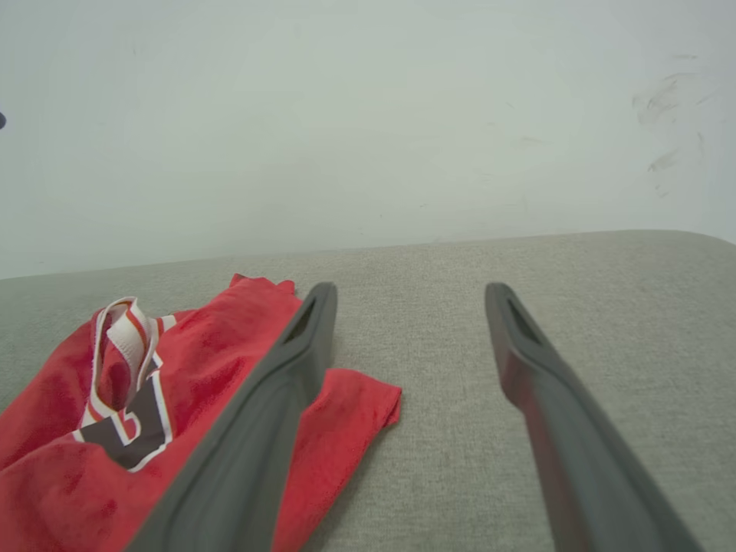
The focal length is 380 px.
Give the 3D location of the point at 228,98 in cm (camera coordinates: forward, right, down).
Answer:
(56.5, -20.5, -26.3)

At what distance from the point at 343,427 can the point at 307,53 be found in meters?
0.51

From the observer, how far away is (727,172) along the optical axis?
0.50 metres

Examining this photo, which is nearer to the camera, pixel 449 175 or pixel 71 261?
pixel 449 175

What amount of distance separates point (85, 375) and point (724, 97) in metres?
0.77

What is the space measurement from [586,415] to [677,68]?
0.62m

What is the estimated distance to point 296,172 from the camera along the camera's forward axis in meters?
0.61

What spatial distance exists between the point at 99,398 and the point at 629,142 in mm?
657

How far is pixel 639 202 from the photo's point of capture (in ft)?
1.78

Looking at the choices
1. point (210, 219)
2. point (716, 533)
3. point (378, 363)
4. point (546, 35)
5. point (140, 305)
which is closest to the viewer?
point (716, 533)

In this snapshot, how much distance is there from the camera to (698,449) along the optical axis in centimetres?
17.3

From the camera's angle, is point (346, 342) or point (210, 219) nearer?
point (346, 342)

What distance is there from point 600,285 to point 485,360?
14.3 centimetres

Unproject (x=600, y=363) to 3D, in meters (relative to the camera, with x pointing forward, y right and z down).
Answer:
(0.229, 0.153, 0.058)

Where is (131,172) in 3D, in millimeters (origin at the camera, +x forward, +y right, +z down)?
(647, -390, -173)

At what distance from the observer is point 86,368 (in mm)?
232

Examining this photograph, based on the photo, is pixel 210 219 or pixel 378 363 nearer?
pixel 378 363

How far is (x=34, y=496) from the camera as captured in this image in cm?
14.3

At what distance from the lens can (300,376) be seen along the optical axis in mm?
83

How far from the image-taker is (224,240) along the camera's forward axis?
0.69 m

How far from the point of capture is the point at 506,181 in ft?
1.84

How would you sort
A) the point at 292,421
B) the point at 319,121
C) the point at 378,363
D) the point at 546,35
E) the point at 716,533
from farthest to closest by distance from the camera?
the point at 319,121 > the point at 546,35 > the point at 378,363 > the point at 716,533 > the point at 292,421
